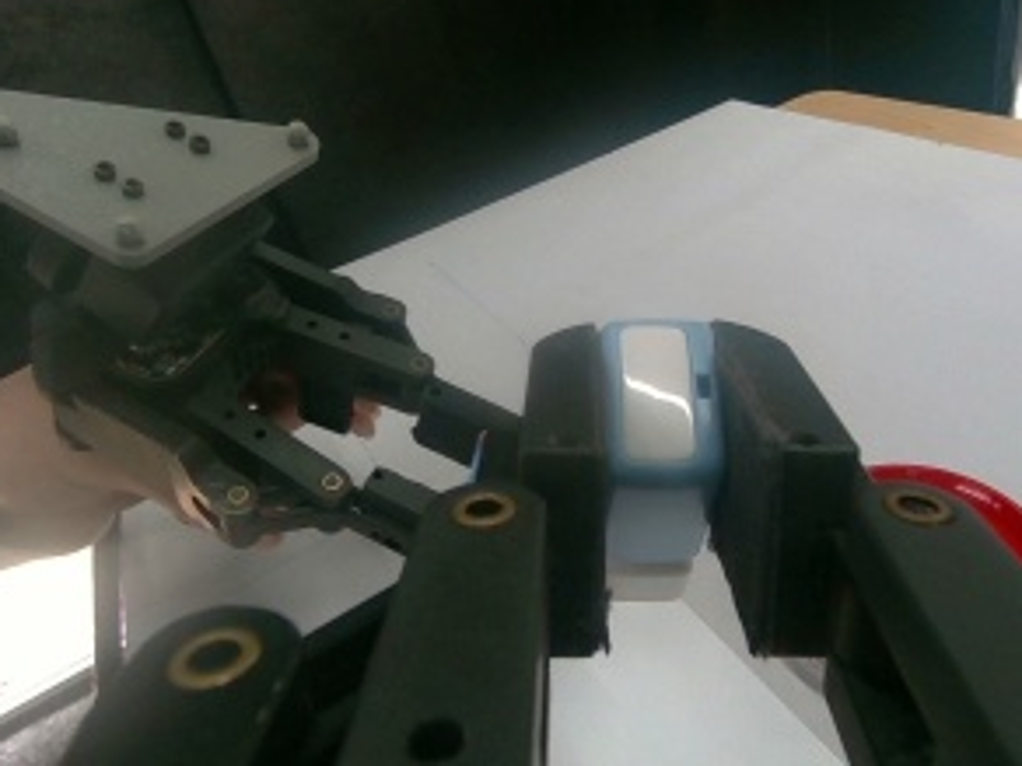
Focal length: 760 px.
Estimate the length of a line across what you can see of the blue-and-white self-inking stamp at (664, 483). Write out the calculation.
True size ≈ 3.8 cm
Endpoints: (660, 322), (668, 594)
Size in the image = √((668 − 660)² + (594 − 322)²) = 272 px
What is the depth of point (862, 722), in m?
0.07
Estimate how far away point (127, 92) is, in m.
1.01
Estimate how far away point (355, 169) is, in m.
1.17
